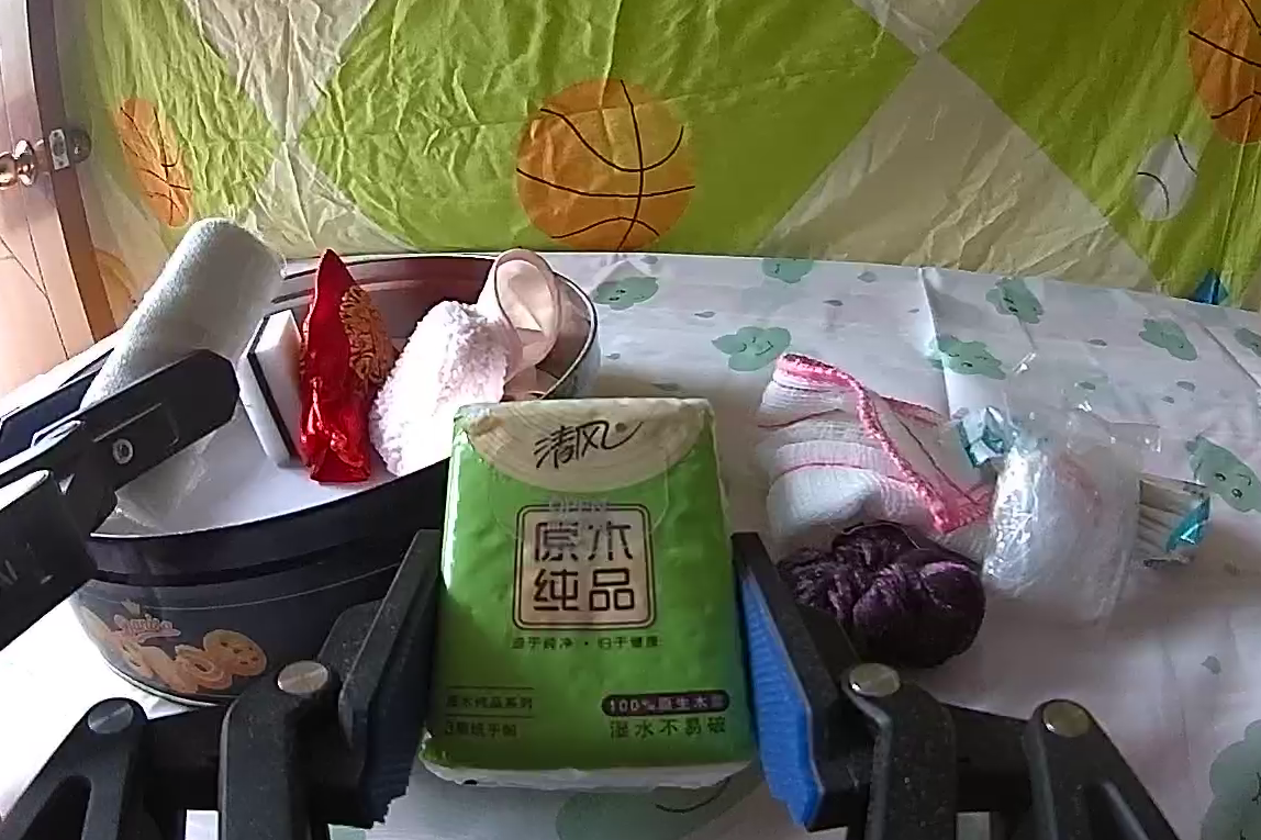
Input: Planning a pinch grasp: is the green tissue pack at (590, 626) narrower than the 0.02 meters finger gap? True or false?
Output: False
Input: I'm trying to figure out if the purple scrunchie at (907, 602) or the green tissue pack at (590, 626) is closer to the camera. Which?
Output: The green tissue pack
